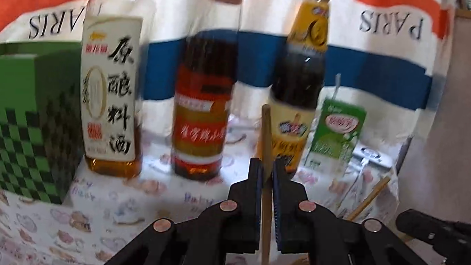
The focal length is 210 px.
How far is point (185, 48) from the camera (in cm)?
19.4
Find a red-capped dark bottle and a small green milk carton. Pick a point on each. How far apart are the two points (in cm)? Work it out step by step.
Red-capped dark bottle: pixel (206, 79), depth ≈ 19.4 cm
Small green milk carton: pixel (341, 121), depth ≈ 28.6 cm
Gap in the image plane ≈ 16.9 cm
Depth gap = 28.6 - 19.4 = 9.2 cm
Total distance = sqrt(gap in the image plane^2 + depth gap^2) = sqrt(16.9^2 + 9.2^2) = 19.2 cm
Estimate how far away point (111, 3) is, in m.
0.13
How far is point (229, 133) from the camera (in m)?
0.32
